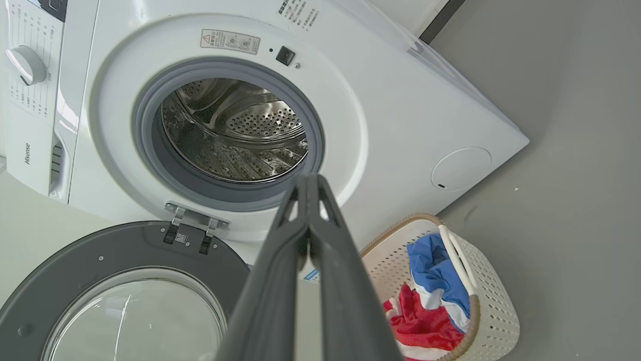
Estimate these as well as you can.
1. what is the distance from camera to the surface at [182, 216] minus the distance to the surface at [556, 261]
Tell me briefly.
The surface at [182, 216] sits 149 mm further back.
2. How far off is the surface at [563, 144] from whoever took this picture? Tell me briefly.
Estimated at 523 mm.
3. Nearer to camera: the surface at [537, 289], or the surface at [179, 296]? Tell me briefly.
The nearer one is the surface at [537, 289].
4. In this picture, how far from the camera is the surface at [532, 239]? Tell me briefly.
I'd estimate 514 mm.
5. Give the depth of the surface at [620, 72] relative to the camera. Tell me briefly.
The surface at [620, 72] sits about 480 mm away.
